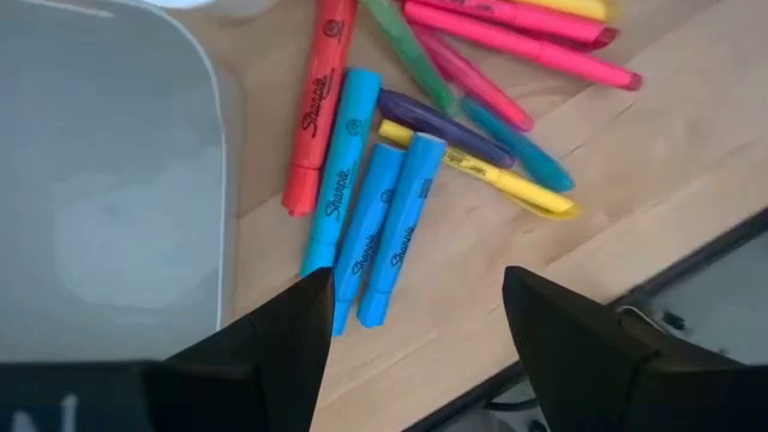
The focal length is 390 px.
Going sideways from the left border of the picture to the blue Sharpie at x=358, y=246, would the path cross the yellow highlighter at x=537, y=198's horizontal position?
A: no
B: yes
A
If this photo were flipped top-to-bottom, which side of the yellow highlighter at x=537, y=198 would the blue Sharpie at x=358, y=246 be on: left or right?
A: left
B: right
A
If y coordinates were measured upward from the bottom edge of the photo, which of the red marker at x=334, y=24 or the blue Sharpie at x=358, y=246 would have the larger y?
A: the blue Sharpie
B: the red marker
B
